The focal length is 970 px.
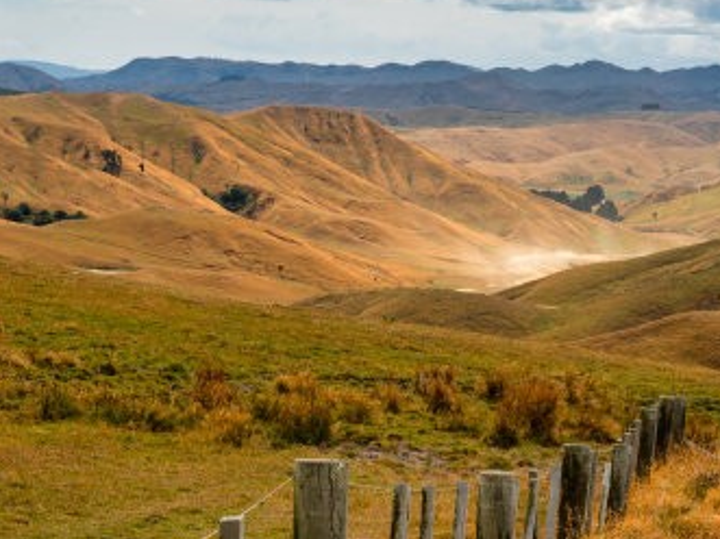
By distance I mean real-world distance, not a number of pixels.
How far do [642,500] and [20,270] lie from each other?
107 ft

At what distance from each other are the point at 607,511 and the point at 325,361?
19.1 meters

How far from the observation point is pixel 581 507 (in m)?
9.45

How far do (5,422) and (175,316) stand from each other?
50.8ft

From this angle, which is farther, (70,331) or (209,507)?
(70,331)

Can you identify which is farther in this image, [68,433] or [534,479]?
[68,433]

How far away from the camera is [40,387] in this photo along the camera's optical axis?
21406 mm

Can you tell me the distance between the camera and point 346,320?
140 feet

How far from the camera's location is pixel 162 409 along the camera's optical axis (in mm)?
20926

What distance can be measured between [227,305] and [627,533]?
31584 mm

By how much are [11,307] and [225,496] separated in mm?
16568

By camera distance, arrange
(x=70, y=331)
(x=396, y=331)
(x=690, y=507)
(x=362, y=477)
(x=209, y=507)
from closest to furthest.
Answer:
1. (x=690, y=507)
2. (x=209, y=507)
3. (x=362, y=477)
4. (x=70, y=331)
5. (x=396, y=331)

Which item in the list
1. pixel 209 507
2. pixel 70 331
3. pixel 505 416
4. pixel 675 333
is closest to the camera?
pixel 209 507

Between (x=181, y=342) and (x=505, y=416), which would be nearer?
(x=505, y=416)

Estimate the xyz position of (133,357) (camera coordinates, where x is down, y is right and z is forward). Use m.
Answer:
(2.30, -5.89, 26.27)

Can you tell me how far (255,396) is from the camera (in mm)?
22686

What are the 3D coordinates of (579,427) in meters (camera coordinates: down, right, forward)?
(3.92, 5.45, 23.74)

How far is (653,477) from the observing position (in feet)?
43.5

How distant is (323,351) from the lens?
31.9 metres

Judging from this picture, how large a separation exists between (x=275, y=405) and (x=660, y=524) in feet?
38.8

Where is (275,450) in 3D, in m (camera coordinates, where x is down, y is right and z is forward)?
(3.66, -1.68, 19.94)

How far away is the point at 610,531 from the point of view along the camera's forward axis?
10710 millimetres

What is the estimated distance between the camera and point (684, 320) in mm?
67226
